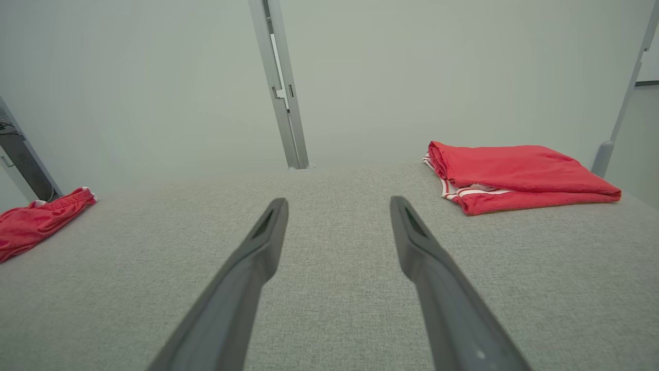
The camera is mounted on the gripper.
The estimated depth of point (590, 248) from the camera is 24.8 cm.
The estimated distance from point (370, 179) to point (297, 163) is 48.7 cm.
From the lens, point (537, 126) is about 74.8 cm away.
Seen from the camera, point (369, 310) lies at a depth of 22.4 cm.
